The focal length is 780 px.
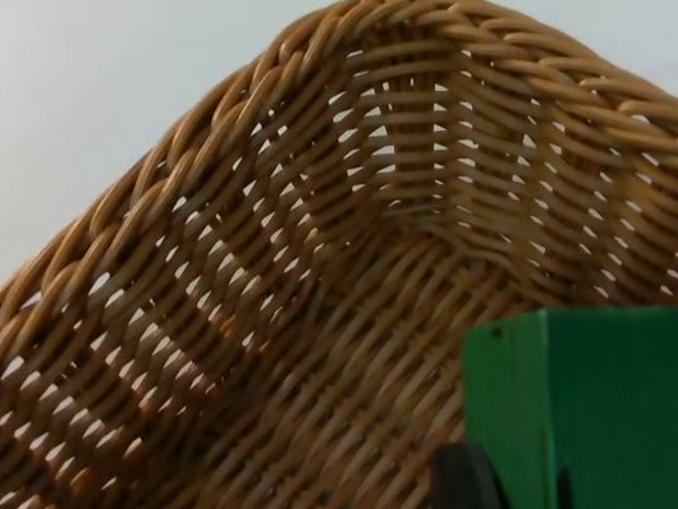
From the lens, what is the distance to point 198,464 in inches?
7.83

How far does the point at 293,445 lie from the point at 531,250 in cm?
8.1

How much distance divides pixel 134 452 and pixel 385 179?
3.79 inches

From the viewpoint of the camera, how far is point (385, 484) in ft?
0.626

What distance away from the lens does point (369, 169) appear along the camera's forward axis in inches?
8.29

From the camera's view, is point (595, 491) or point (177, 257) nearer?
point (595, 491)

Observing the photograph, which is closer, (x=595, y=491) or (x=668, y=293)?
(x=595, y=491)

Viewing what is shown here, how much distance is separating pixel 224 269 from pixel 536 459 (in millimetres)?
120

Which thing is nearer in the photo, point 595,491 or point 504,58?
point 595,491

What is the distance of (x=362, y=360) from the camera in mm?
205

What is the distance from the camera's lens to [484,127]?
196mm

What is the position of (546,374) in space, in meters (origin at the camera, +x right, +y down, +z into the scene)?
(0.023, 0.013, 0.084)

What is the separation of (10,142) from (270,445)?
149 mm

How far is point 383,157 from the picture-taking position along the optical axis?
0.686 feet

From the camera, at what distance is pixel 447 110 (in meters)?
0.200

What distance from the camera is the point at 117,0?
0.982 ft

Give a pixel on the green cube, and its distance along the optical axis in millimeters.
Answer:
(635, 434), 83 millimeters

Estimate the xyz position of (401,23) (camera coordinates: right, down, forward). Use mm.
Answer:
(15, -55, 190)
